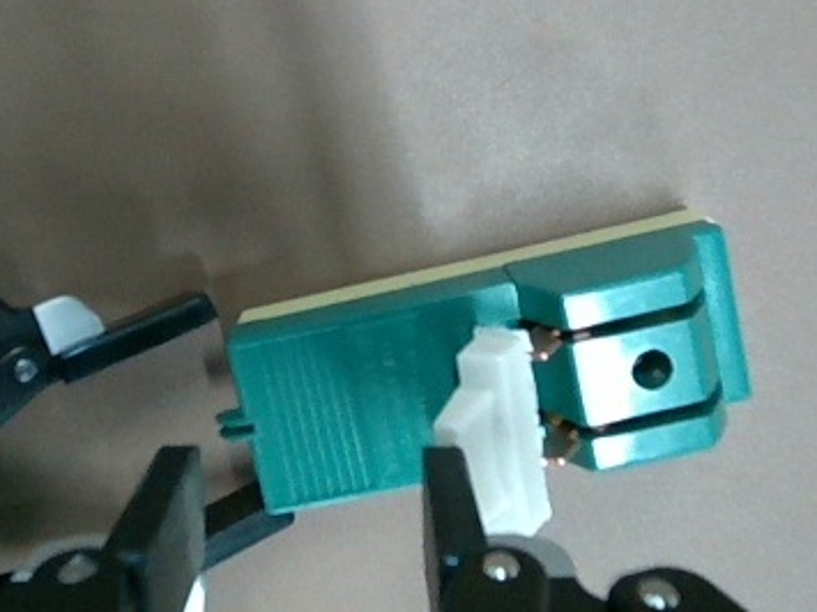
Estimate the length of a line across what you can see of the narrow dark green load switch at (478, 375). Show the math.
True size ≈ 12.4 cm
Opposite edges: (224, 430), (737, 320)
Size in the image = √((737 − 224)² + (430 − 320)²) = 525 px
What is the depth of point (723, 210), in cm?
23.2
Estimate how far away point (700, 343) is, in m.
0.190
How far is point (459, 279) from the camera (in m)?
0.213
